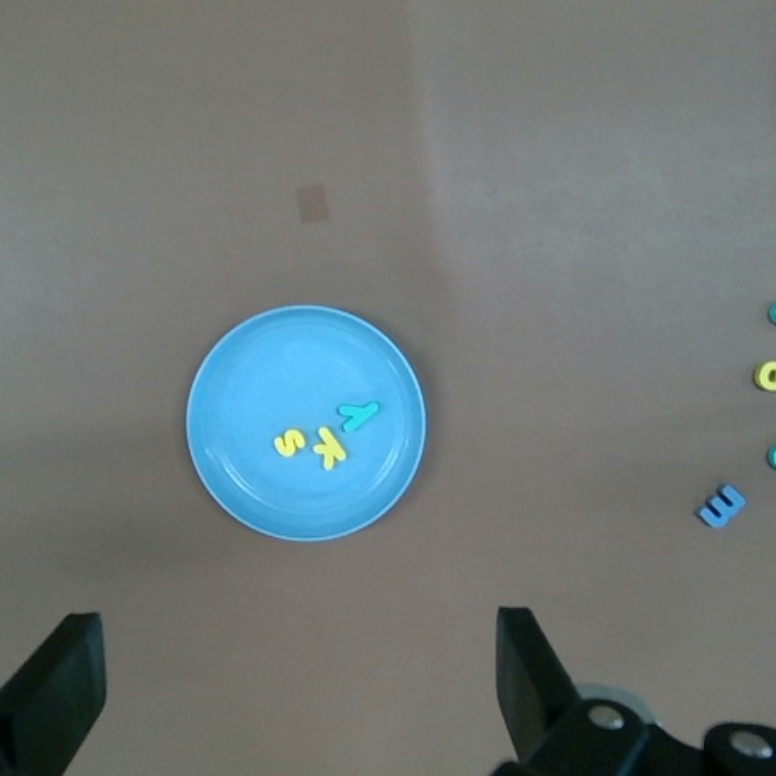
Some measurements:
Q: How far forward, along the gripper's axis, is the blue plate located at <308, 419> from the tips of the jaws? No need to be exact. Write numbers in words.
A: forty centimetres
